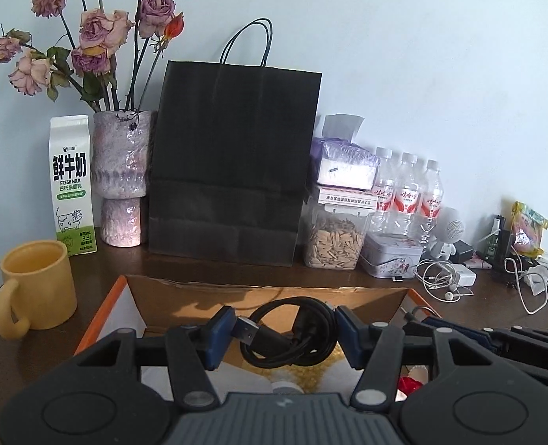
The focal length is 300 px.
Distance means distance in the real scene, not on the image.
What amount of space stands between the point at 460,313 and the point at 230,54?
61.2cm

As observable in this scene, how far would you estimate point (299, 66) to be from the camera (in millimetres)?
505

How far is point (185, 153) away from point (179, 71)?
137 mm

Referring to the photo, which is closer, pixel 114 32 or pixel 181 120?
pixel 114 32

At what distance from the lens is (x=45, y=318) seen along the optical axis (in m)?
0.25

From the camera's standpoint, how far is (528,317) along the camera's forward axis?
0.39 meters

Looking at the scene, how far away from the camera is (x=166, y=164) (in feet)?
1.48

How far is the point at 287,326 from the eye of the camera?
1.029 ft

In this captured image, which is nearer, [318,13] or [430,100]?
[318,13]

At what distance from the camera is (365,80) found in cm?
51.8

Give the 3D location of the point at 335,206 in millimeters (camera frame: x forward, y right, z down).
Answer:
(459, 97, -26)

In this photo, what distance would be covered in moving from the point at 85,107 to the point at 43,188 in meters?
0.22

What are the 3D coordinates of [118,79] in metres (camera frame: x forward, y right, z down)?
(0.455, -0.294, -0.273)

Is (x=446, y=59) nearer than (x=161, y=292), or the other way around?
(x=161, y=292)

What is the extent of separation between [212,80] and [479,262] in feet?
2.35

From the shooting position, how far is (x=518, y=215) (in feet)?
1.98

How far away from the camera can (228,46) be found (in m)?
0.48

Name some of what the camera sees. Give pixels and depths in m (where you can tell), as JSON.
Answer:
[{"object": "black bag", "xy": [232, 162], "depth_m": 0.455}, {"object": "coiled cable", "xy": [295, 342]}, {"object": "open box", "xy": [137, 304], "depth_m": 0.283}]
